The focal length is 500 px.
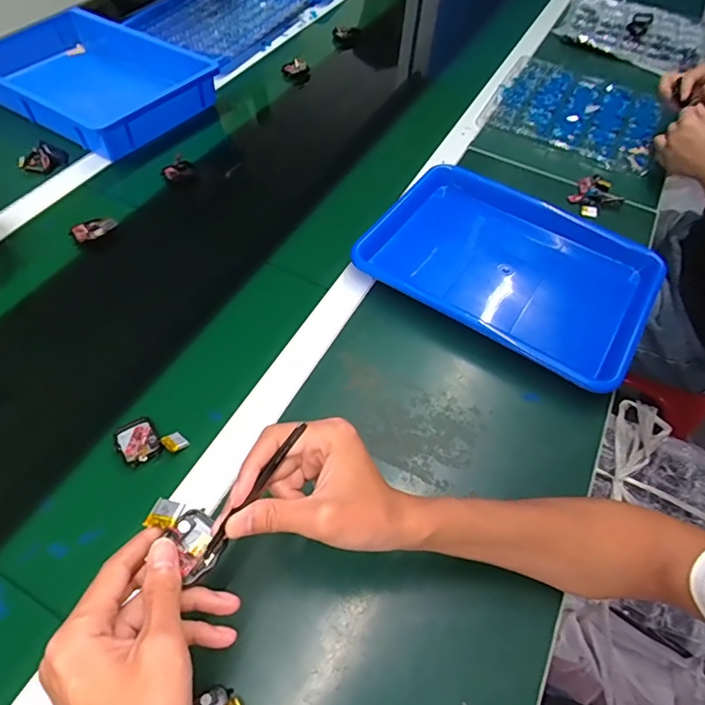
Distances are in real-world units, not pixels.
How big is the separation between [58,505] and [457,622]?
356 mm

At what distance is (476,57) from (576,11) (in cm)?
26.6

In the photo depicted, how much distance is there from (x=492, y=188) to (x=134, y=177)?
19.66 inches

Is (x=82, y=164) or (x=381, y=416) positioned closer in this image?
(x=381, y=416)

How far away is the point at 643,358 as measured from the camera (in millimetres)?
843

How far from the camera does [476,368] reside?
1.819 feet

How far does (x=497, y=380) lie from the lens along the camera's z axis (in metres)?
0.548

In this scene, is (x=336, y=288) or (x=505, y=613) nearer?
(x=505, y=613)

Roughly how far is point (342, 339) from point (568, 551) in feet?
0.977

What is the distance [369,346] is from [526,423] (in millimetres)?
183

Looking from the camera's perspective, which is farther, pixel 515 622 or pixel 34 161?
pixel 34 161

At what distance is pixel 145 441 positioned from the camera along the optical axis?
18.47 inches

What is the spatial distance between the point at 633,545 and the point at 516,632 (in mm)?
114

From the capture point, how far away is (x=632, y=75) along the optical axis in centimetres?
94.8

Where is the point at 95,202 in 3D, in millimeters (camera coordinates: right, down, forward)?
(-350, -204, 677)

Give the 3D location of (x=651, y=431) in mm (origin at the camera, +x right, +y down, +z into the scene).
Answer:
(507, 135, 843)

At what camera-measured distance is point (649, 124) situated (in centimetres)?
83.9

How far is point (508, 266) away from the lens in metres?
0.627

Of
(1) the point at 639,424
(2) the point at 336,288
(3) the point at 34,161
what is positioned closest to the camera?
(2) the point at 336,288

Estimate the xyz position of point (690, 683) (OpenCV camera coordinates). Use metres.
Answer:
(0.445, 0.436, 0.655)

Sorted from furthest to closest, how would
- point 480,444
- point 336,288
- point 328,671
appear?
point 336,288
point 480,444
point 328,671

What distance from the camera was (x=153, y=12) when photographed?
102.0 cm

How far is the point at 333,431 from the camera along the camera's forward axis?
0.337m
